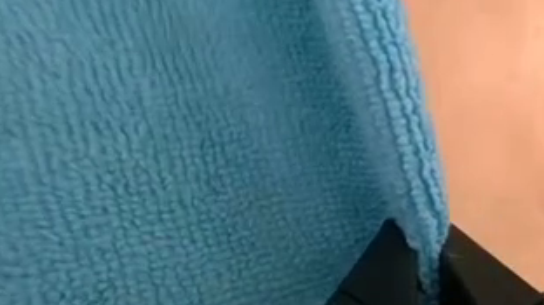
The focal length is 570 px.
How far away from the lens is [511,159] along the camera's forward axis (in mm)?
138

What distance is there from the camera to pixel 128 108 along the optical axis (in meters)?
0.111

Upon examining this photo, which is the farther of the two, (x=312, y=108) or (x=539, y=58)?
(x=539, y=58)

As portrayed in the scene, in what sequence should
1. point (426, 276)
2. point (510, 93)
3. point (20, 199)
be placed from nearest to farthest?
point (426, 276), point (20, 199), point (510, 93)

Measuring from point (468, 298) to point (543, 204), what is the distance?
8.3 cm

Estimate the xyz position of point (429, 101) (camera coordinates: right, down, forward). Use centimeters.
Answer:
(3.8, -1.2, 13.2)

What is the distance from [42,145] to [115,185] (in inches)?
0.54

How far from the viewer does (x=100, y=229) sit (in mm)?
106

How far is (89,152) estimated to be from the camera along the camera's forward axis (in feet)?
0.353

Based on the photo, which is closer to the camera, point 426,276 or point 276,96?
point 426,276

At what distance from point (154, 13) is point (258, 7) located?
21 millimetres

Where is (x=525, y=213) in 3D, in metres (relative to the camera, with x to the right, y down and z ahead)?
(0.065, 0.016, 0.136)

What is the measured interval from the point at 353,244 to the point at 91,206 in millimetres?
48

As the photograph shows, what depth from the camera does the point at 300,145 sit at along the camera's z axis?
116 millimetres

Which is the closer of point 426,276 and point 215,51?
point 426,276

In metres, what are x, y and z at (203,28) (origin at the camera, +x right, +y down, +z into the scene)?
(-0.013, -0.025, 0.117)

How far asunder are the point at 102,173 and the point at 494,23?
10.3 cm

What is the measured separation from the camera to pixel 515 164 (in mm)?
138

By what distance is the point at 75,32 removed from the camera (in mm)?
110

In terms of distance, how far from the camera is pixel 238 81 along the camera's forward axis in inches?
4.61

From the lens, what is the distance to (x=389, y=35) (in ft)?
0.356

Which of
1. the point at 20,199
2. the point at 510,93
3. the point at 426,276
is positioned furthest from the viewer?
the point at 510,93
